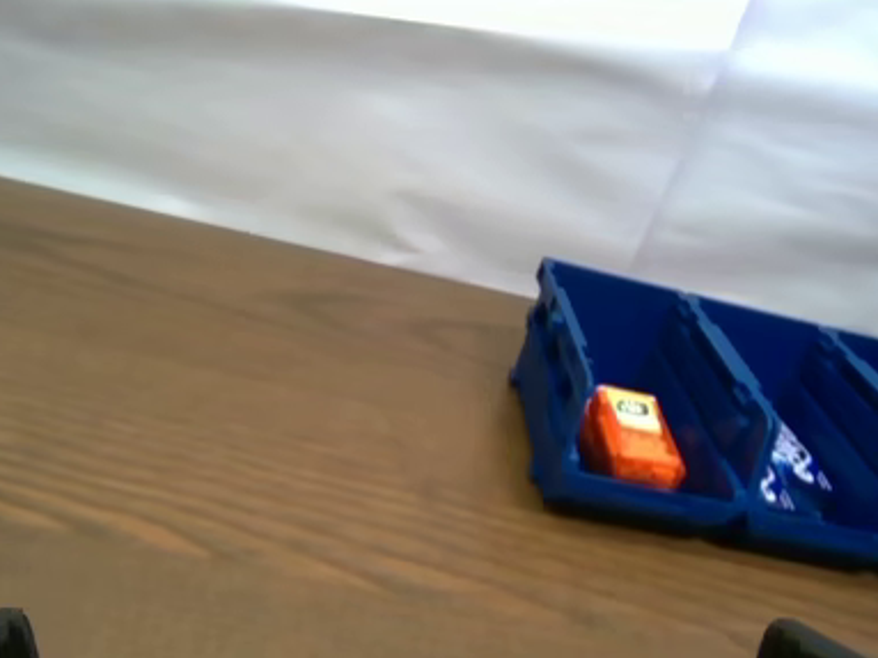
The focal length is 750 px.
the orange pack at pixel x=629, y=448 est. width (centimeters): 5
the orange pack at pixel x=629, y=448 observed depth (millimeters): 384
